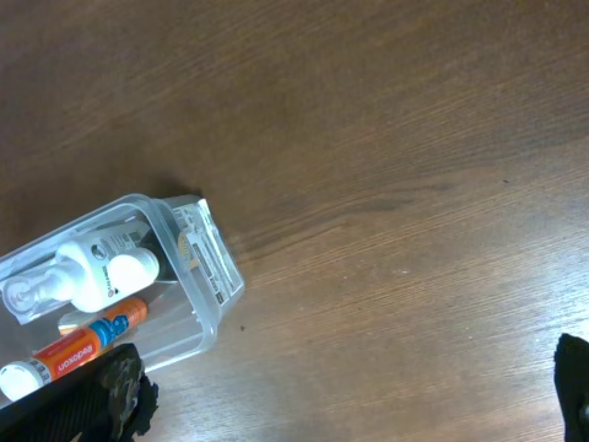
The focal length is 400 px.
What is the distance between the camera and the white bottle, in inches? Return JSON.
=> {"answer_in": 11.8}
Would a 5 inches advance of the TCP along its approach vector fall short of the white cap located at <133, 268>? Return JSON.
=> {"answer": true}
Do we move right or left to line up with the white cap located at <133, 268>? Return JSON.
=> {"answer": "left"}
